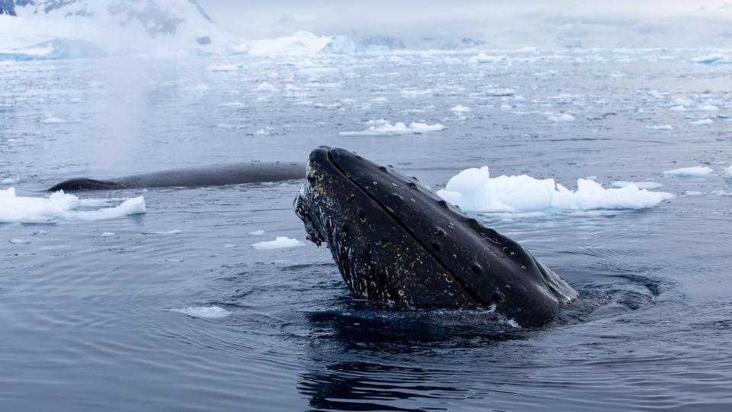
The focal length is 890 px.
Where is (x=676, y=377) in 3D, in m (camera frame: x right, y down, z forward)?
(1.55, 0.85, 4.41)

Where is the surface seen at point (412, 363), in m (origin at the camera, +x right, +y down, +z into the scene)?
(0.25, 0.84, 4.73)

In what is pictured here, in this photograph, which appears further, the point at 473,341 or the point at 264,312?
the point at 264,312

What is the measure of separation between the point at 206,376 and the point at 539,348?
70.7 inches

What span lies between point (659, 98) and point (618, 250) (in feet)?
71.9

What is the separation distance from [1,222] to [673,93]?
84.8ft

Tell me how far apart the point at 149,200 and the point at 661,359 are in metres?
8.49

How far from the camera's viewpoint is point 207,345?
519cm

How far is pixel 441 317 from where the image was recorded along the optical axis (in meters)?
5.12

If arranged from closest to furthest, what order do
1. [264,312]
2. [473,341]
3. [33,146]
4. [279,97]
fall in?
[473,341] → [264,312] → [33,146] → [279,97]

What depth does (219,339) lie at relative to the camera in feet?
17.5

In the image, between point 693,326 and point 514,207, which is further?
point 514,207

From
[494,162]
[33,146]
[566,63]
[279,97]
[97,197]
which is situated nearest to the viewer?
[97,197]

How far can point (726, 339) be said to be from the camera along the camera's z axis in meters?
5.12

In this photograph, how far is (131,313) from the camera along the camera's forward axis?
19.6 feet

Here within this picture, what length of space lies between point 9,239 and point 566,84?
32473 mm

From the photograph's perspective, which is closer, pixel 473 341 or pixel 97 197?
pixel 473 341

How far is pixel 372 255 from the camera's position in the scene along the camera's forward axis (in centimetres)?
522

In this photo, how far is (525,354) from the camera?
4.78 metres

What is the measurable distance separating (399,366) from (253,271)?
2.87 m

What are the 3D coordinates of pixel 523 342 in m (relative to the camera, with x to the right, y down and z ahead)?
(0.87, 0.75, 4.90)

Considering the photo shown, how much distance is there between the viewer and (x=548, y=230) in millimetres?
9188

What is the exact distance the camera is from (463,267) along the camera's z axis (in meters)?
5.05
